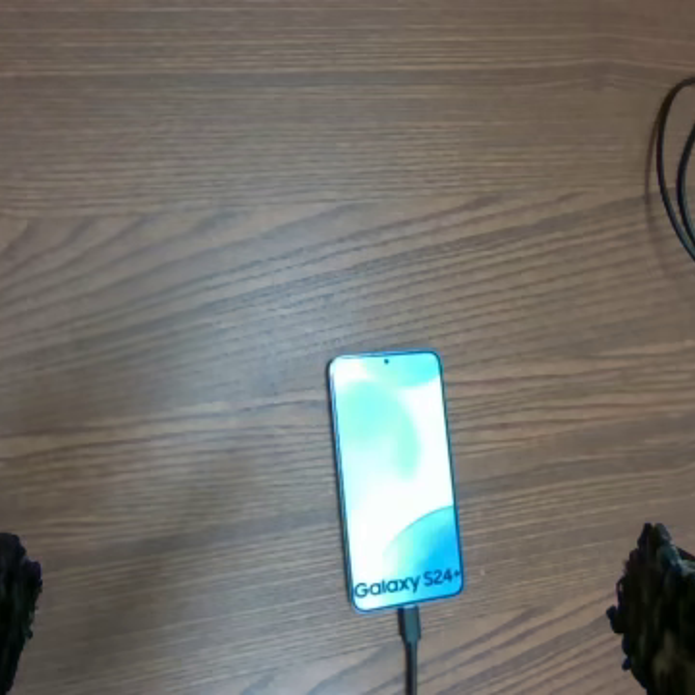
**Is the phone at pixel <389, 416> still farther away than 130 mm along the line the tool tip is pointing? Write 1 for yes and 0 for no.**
1

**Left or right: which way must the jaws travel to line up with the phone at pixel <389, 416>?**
Right.

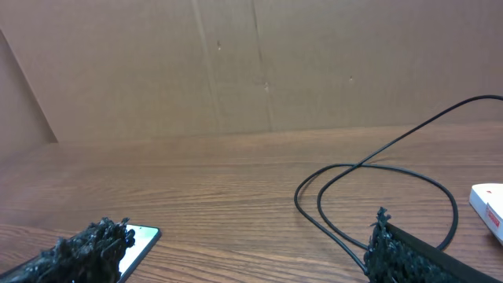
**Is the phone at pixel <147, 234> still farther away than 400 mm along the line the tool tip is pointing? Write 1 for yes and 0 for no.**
0

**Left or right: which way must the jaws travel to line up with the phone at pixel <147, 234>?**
Left.

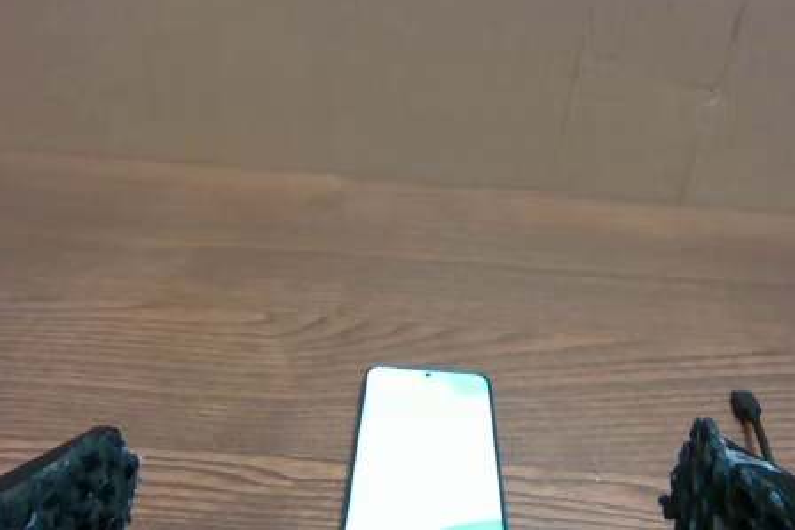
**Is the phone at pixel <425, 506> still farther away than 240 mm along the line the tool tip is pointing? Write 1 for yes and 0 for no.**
0

